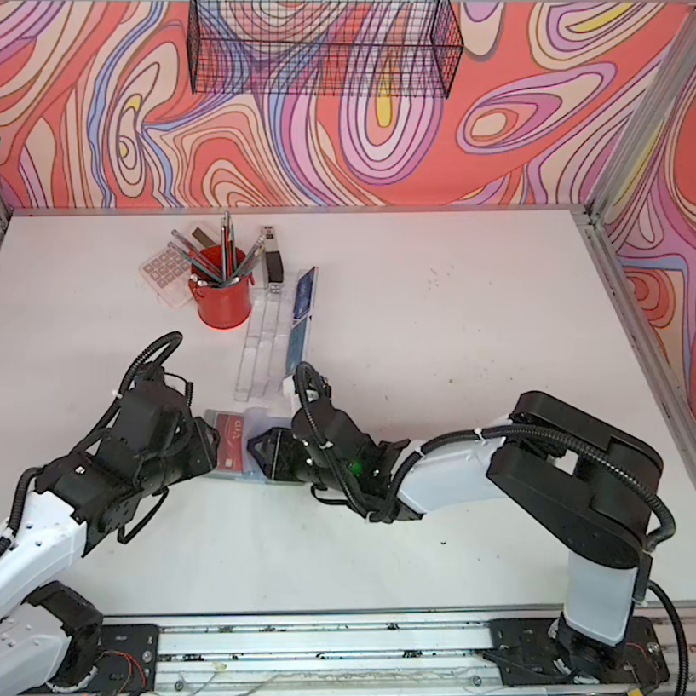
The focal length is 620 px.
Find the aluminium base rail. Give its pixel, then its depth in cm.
(611, 679), 66.2 cm
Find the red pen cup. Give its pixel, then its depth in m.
(221, 286), 1.005 m
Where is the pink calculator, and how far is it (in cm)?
(168, 270), 112.2 cm
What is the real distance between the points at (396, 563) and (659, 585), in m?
0.302
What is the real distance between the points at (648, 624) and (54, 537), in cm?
71.6
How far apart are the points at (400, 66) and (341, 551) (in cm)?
76.3
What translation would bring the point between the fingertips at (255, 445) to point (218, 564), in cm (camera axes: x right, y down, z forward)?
-4.5, 13.2, -8.8
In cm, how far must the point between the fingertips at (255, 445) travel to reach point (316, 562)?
17.7
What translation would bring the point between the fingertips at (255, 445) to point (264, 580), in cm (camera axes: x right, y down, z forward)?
1.6, 14.7, -10.0
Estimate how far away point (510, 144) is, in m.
1.179
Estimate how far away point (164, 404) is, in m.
0.635
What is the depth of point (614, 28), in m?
1.010
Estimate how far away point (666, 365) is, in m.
1.076
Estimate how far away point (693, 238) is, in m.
1.007
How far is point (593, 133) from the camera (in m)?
1.162
